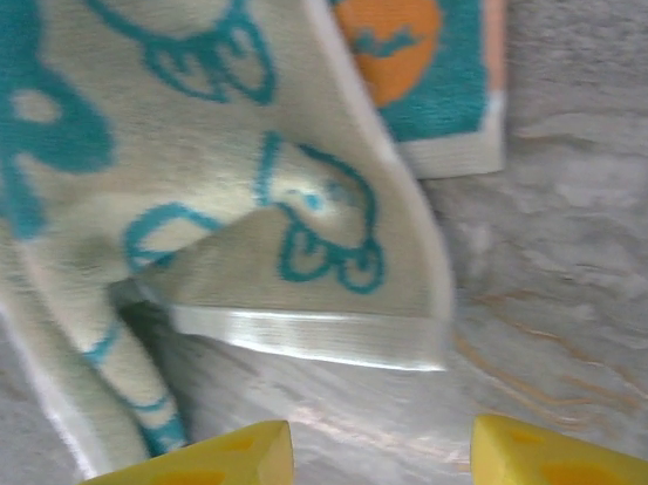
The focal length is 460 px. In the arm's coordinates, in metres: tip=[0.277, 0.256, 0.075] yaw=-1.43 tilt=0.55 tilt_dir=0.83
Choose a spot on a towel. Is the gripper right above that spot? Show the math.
Towel: at (425, 42)
Going straight down, the gripper lands at: (447, 370)
Error right in the image ≈ -0.003 m
Error up in the image ≈ 0.102 m
Image right, in the arm's axes = (cos(yaw), sin(yaw)) = (cos(-1.43), sin(-1.43)) = (0.140, -0.990)
Image up, in the arm's axes = (-sin(yaw), cos(yaw)) = (0.990, 0.140)
Move = error right × image right + error up × image up = -0.003 × (0.140, -0.990) + 0.102 × (0.990, 0.140) = (0.101, 0.017) m
New position = tip + move = (0.277, 0.256) + (0.101, 0.017) = (0.378, 0.273) m
Distance to move = √(0.101² + 0.017²) = 0.102 m
Lined up (within 0.02 m)? 0.102 ≥ 0.02, so no
